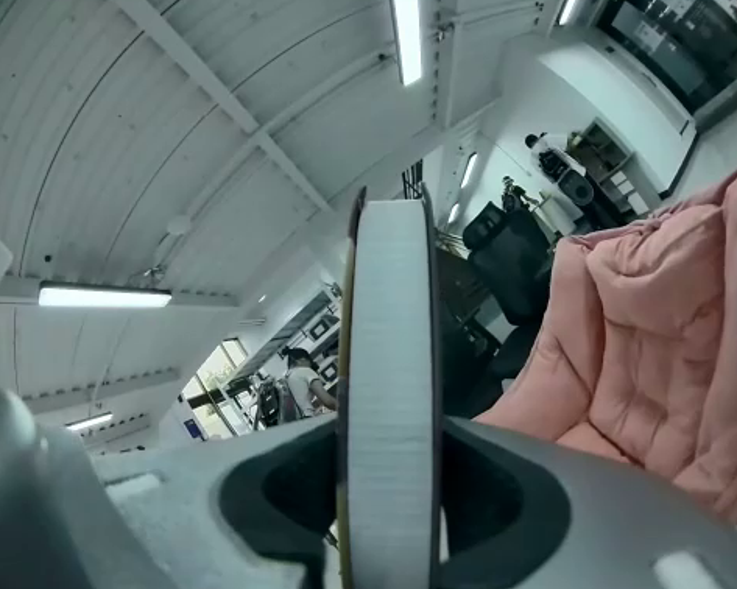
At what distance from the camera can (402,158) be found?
325.7 cm

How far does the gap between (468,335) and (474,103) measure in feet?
12.99

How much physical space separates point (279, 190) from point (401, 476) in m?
3.00

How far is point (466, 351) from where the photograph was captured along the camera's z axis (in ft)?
4.84

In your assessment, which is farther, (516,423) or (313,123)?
(313,123)

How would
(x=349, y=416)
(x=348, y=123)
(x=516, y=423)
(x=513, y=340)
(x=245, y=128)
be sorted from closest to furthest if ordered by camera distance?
1. (x=349, y=416)
2. (x=516, y=423)
3. (x=513, y=340)
4. (x=245, y=128)
5. (x=348, y=123)

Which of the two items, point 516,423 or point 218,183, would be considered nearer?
point 516,423

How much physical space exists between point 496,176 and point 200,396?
28.136ft

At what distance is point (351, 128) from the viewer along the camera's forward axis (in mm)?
2443

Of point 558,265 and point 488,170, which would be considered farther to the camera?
point 488,170

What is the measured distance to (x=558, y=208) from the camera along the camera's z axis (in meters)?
3.34

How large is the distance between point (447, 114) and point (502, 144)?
1.73 meters

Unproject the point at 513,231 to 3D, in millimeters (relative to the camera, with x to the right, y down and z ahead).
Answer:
(862, -390, 1229)

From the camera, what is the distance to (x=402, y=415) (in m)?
0.07

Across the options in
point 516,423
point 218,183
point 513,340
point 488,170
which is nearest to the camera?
point 516,423

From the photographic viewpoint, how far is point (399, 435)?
0.07 metres

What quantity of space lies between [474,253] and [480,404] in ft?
3.26

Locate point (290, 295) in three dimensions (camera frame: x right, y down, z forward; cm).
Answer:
(-137.2, 1.0, 407.5)

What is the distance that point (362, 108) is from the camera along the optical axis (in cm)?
226.3

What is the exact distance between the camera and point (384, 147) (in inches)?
120.74

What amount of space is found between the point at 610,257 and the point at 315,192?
115.63 inches

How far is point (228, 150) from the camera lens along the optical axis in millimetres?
1741

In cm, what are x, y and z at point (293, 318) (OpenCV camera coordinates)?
(-89.0, 28.2, 274.3)
